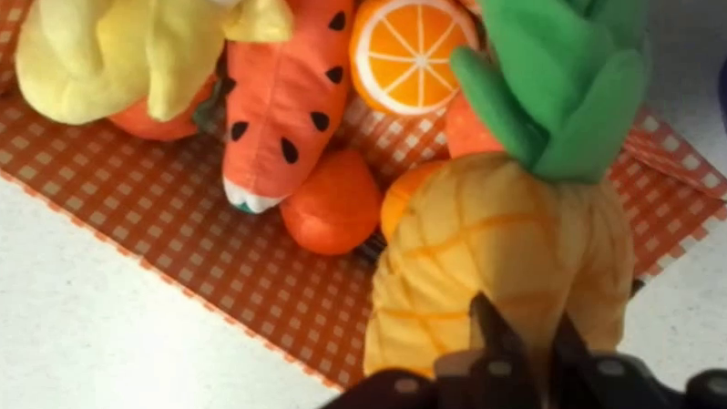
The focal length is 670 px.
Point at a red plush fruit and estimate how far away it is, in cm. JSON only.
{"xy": [332, 206], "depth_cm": 30.7}
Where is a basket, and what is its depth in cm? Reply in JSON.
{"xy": [134, 188], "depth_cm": 29.6}
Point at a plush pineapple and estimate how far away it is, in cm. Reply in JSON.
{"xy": [510, 233], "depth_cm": 15.7}
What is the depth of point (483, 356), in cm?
13.3
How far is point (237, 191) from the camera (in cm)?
28.6
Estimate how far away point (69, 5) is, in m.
0.207
